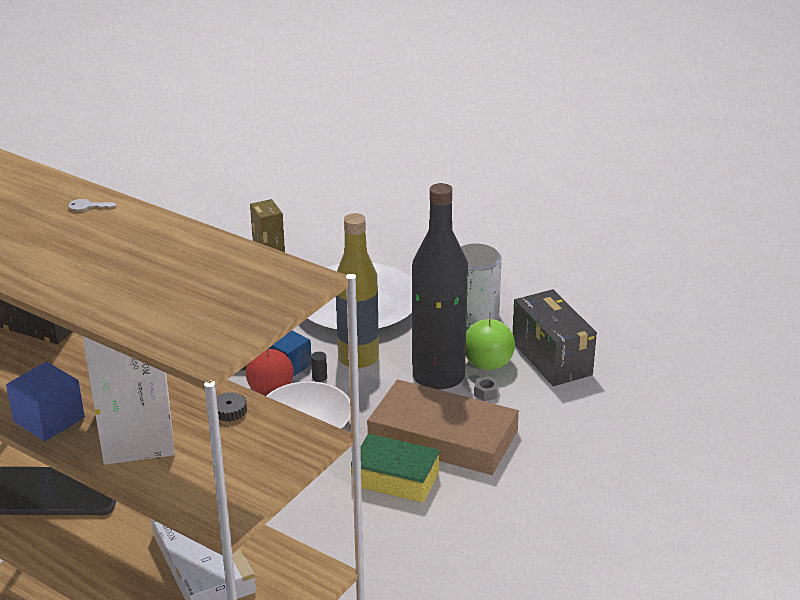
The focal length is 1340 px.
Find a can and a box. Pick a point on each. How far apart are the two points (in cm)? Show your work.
Can: at (482, 282), depth: about 196.5 cm
Box: at (446, 425), depth: about 176.2 cm
Difference in the image plane: about 20.0 cm
Depth difference = 196.5 - 176.2 = 20.3 cm
Distance = sqrt(difference in the image plane^2 + depth difference^2) = sqrt(20.0^2 + 20.3^2) = 28.5 cm
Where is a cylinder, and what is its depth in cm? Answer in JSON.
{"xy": [319, 366], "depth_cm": 189.0}
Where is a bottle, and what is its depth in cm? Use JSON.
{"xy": [365, 294], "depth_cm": 186.7}
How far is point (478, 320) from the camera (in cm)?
200.1
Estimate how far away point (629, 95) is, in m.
2.707
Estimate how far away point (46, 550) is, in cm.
136.4
